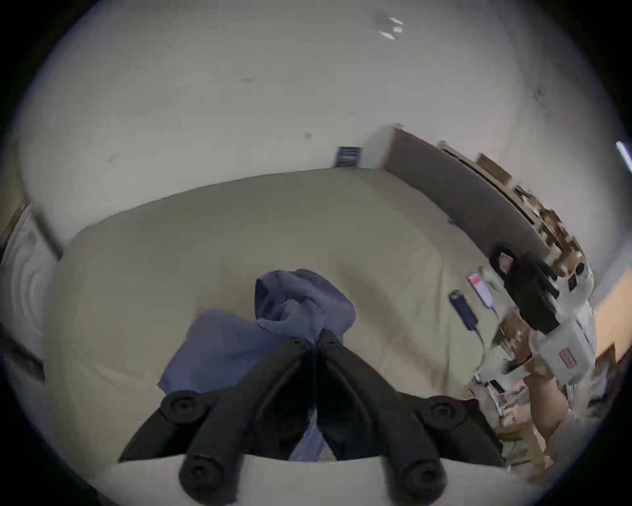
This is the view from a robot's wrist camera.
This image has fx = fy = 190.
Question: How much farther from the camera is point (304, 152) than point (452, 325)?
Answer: 18.9 inches.

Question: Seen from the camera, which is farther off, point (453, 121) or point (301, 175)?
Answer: Point (453, 121).

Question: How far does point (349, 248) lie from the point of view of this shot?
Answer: 23.0 inches.

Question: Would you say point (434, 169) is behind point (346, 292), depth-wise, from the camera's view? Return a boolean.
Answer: True

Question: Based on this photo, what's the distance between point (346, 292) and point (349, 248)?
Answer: 6.4 inches.

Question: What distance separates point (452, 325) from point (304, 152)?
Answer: 40.4 inches.

